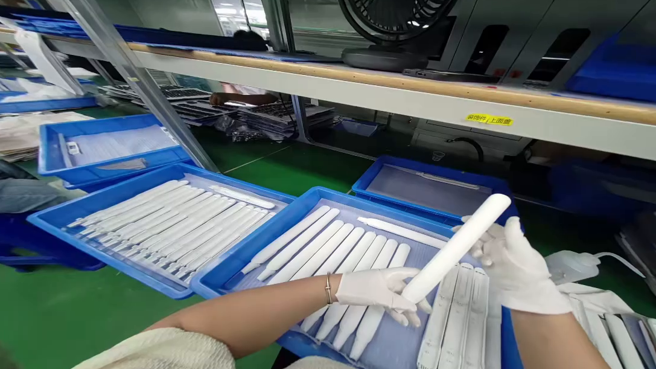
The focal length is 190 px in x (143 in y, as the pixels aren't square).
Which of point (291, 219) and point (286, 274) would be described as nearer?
point (286, 274)

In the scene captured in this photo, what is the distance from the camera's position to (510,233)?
0.216 metres

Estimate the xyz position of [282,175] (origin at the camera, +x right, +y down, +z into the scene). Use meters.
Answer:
(-0.266, -0.070, 1.226)

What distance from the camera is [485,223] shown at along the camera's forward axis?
9.28 inches

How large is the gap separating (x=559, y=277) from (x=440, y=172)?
1.877 ft

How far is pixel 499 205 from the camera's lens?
234 mm

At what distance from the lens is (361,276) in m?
0.280

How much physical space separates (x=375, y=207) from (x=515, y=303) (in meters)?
0.391

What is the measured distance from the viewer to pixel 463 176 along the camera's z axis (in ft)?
2.394

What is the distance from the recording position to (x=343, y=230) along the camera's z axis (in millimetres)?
500

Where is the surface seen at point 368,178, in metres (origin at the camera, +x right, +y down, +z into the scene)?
(0.173, -0.032, 0.767)

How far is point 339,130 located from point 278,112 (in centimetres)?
80.8

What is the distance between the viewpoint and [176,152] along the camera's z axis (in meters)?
0.859

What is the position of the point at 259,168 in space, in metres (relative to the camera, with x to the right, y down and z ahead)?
(-0.392, -0.126, 1.223)

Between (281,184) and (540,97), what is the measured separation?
1.202 metres

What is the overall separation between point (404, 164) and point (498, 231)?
623 mm

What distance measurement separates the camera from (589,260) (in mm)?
307

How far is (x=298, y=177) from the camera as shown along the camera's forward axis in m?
1.229

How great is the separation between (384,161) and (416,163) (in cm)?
14.9
